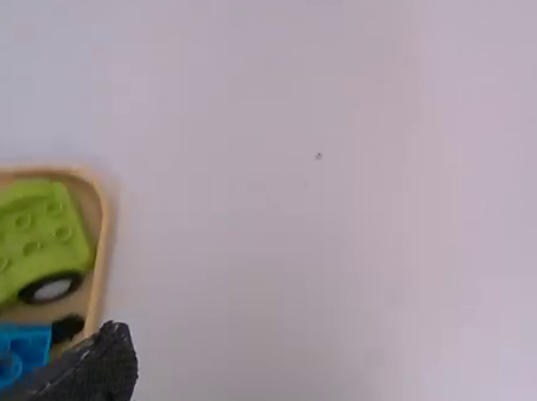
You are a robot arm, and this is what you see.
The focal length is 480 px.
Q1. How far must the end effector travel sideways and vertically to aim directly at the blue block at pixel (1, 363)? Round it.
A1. Left: 15 centimetres, then down: 10 centimetres

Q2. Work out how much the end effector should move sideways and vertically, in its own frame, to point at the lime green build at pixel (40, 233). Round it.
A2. Left: 15 centimetres, then down: 6 centimetres

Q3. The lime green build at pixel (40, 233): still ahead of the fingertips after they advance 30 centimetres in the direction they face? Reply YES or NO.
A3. NO

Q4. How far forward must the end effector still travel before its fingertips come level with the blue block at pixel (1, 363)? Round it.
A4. 9 centimetres

